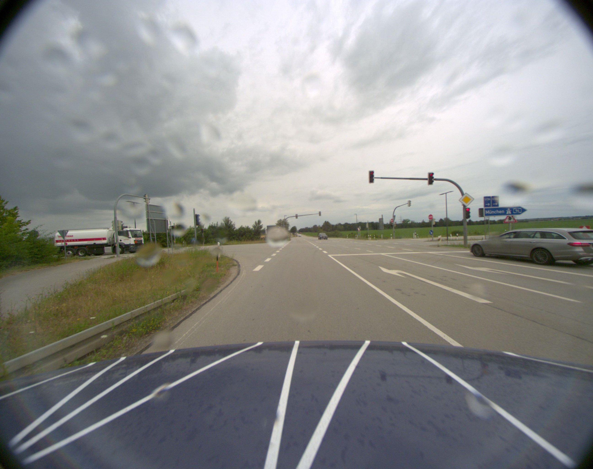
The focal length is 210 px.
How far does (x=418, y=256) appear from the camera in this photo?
13.0 metres

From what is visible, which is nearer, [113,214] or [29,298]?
[29,298]

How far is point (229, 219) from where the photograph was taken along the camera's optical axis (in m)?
53.3

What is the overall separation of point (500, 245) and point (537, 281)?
461 cm

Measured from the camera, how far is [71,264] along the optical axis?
15592mm

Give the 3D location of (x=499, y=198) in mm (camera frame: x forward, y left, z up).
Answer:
(17125, -16579, 3165)

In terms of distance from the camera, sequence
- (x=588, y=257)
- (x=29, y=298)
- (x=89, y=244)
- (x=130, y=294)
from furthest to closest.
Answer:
(x=89, y=244)
(x=588, y=257)
(x=29, y=298)
(x=130, y=294)

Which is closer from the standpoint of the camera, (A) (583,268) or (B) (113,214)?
(A) (583,268)

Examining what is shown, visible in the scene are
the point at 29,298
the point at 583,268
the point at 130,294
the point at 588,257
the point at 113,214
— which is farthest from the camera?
the point at 113,214

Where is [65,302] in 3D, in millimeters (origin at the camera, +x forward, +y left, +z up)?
(5373, 5996, -1698)

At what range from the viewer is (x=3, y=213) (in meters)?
14.9

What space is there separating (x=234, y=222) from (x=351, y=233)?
117ft

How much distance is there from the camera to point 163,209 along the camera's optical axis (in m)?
16.2

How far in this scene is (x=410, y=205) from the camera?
35.4m

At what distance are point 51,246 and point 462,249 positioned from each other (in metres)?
31.3

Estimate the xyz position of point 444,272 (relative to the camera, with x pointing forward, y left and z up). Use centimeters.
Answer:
(793, -558, -137)

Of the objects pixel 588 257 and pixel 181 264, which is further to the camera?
pixel 181 264

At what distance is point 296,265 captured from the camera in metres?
10.8

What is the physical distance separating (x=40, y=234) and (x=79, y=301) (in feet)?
48.6

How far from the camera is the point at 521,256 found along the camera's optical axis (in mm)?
9122

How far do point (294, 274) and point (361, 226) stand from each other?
42.5 m

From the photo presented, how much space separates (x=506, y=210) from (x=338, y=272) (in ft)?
59.0

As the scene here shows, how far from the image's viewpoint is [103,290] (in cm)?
602
